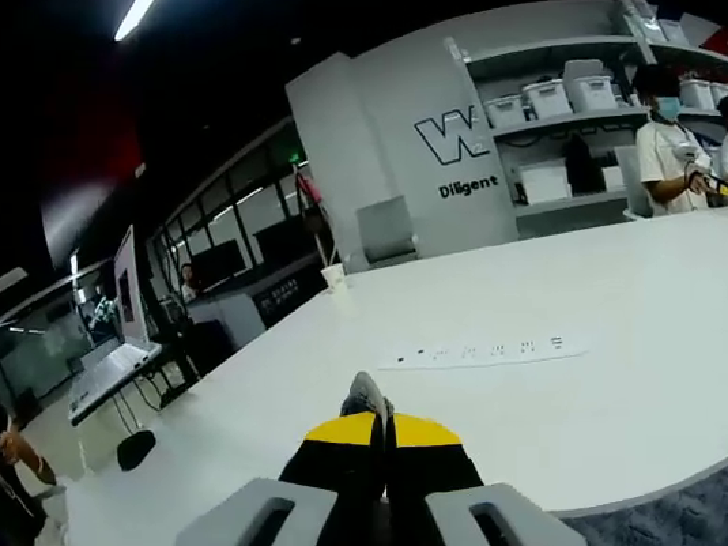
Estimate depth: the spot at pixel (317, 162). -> 8.4 feet
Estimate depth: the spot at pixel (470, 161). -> 7.3 feet
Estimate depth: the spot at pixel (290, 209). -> 12.2 feet
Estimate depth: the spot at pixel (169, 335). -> 1.8 feet
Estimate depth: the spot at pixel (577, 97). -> 4.0 feet
